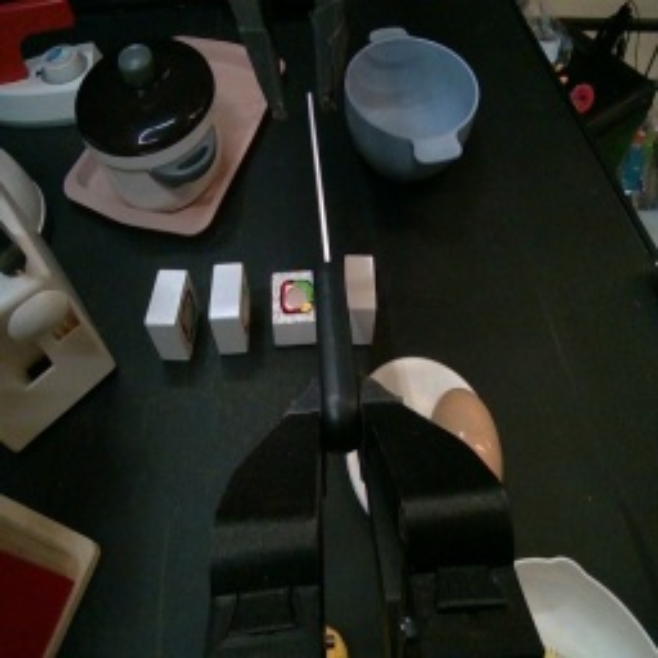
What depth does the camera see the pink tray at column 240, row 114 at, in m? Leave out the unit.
0.421
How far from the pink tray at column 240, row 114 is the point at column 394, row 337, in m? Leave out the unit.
0.254
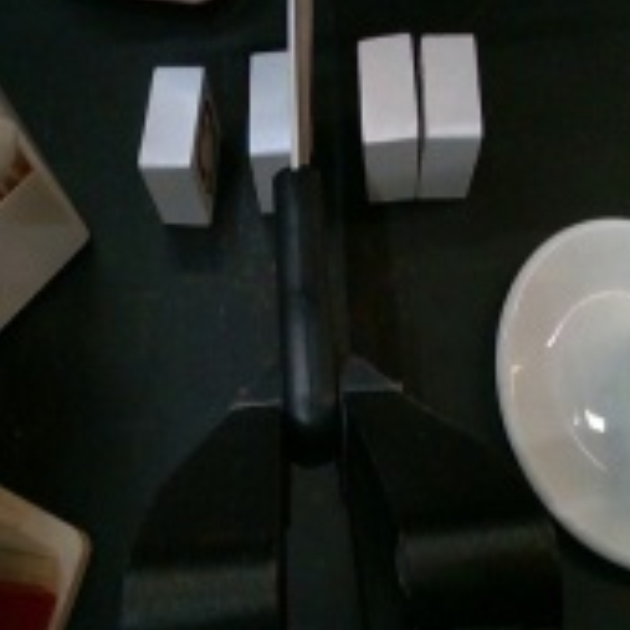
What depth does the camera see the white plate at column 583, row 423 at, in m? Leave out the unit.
0.215
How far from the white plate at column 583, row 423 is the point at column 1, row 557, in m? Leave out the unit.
0.199
